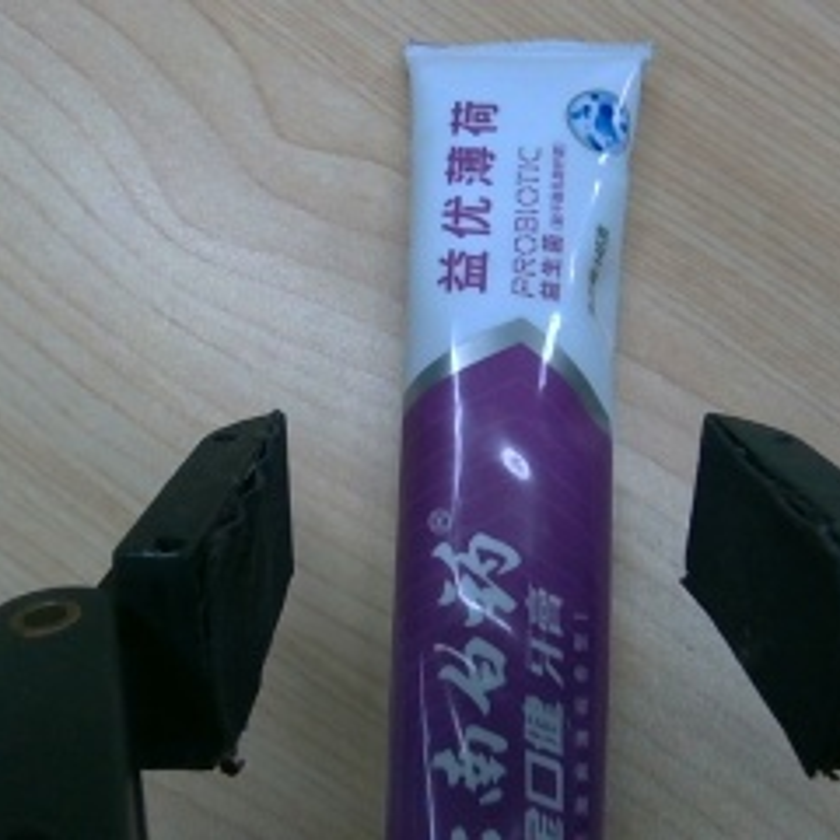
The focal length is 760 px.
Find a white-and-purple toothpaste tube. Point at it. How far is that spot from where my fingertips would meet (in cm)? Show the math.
Where the fingertips would meet: pixel (489, 463), depth ~ 11.2 cm
White-and-purple toothpaste tube: pixel (526, 106), depth ~ 13.2 cm
Ahead = object depth - fingertip depth = 13.2 - 11.2 = 2.0 cm
Right of the fingertips ~ 0.8 cm
Down from the fingertips ~ -6.1 cm
Straight-line distance = sqrt(ahead**2 + right**2 + down**2) = sqrt(2.0**2 + 0.8**2 + (-6.1)**2) = 6.5 cm
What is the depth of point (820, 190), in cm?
14.6
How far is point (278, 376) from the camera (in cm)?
13.7
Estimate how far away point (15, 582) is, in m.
0.130
